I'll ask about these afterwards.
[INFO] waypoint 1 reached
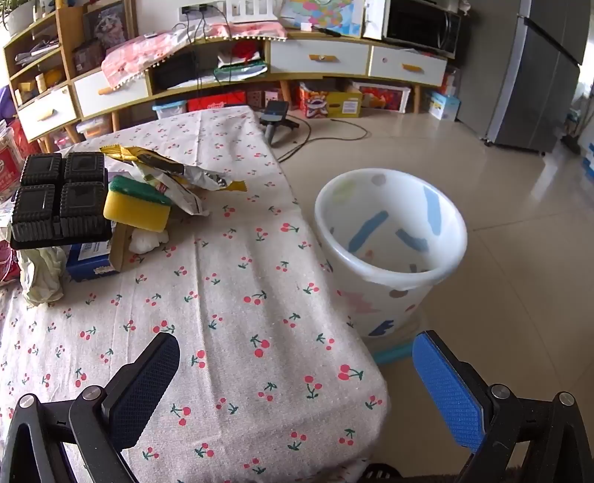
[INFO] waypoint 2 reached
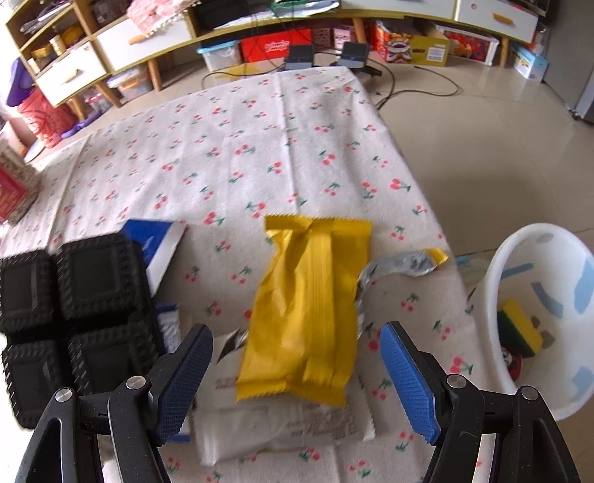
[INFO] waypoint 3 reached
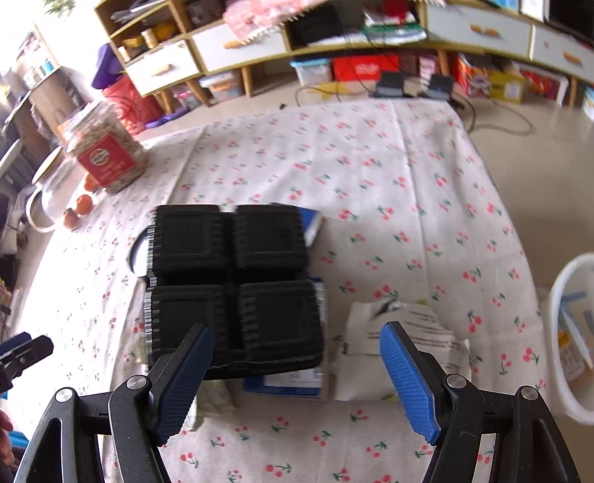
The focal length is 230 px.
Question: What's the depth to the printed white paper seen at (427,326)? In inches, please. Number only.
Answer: 6.6

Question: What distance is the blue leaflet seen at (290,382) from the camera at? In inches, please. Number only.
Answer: 6.5

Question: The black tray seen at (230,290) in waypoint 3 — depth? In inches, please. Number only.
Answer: 5.9

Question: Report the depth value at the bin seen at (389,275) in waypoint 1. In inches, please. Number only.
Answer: 9.8

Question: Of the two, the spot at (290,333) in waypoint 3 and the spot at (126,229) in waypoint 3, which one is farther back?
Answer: spot at (126,229) in waypoint 3

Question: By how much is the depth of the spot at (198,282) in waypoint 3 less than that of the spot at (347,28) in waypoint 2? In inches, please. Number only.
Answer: 26.5

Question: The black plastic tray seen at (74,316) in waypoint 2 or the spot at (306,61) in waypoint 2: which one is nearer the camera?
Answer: black plastic tray seen at (74,316) in waypoint 2

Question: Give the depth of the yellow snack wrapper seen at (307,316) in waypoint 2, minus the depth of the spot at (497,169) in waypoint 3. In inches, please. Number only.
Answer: -19.4

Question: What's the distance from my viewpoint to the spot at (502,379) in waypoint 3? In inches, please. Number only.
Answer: 5.8

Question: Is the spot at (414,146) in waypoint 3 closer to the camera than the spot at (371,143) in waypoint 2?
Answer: no

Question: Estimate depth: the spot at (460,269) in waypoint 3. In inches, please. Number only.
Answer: 7.9

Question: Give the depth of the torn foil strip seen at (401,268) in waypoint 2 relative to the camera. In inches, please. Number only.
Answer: 7.1

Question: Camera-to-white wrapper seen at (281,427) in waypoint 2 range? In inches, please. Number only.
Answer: 4.7

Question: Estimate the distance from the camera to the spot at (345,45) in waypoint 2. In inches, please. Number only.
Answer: 27.3

